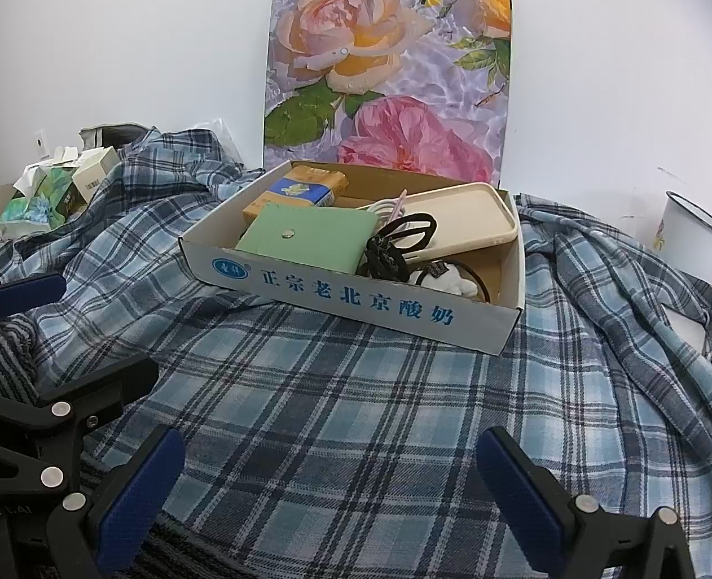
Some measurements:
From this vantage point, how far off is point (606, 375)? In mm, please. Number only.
184
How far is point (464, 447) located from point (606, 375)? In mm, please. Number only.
123
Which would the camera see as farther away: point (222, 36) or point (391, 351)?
point (222, 36)
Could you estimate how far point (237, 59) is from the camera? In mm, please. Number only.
419
